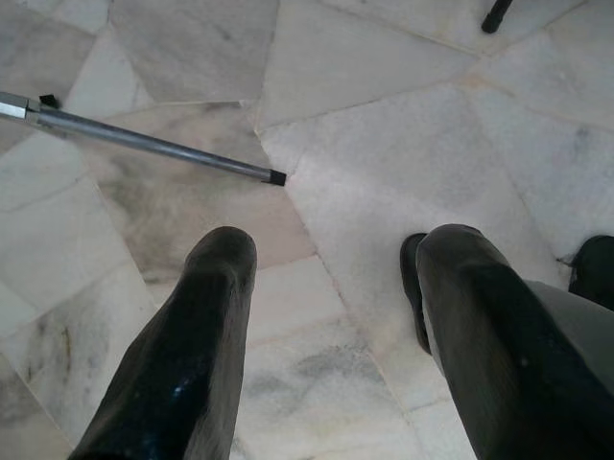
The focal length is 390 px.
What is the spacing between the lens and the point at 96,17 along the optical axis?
648 mm

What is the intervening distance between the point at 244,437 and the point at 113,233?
1.352ft

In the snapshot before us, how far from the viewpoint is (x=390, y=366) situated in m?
0.602

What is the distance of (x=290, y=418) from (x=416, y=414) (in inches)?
8.00

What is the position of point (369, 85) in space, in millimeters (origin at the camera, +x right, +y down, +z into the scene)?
(95, -225, 596)

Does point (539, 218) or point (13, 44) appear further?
point (13, 44)

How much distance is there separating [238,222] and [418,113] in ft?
1.090

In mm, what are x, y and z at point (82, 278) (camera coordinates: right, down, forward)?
(-401, 85, 668)

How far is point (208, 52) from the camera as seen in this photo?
2.044 ft

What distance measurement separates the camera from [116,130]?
45.1 cm

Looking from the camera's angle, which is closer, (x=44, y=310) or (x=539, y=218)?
(x=539, y=218)

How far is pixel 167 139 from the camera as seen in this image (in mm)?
636

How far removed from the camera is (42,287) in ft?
2.236

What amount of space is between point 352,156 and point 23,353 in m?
0.693

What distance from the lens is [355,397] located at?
24.03 inches

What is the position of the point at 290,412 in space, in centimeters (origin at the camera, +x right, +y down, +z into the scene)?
(-3.1, 29.9, 62.4)

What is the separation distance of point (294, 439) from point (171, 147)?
0.495 meters

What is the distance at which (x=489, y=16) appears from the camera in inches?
21.75

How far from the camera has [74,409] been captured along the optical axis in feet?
2.246

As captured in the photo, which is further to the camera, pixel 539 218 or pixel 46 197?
pixel 46 197

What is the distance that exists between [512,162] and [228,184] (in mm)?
442
